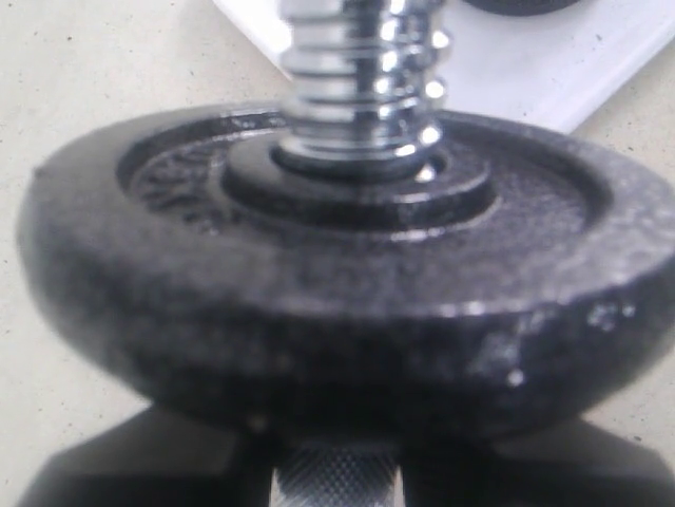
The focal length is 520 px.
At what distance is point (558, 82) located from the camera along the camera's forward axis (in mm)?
256

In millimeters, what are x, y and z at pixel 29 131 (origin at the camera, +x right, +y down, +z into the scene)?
(-177, -57, 303)

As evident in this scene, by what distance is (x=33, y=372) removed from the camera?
26.3 cm

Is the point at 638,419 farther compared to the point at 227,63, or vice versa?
the point at 227,63

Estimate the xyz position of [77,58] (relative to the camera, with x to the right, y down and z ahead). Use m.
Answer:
(-0.153, -0.101, 0.311)

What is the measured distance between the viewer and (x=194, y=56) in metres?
0.30

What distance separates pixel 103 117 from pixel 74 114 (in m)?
0.02

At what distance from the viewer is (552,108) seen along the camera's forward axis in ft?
0.84

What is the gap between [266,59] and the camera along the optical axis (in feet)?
0.95

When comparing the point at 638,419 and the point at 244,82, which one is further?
the point at 244,82

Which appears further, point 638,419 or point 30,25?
point 30,25

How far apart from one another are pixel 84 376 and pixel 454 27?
256 mm

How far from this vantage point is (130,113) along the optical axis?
295 millimetres

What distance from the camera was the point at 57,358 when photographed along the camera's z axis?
0.862 ft

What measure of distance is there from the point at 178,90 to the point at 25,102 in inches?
3.73

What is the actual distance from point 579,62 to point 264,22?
16.7 cm

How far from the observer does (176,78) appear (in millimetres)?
296
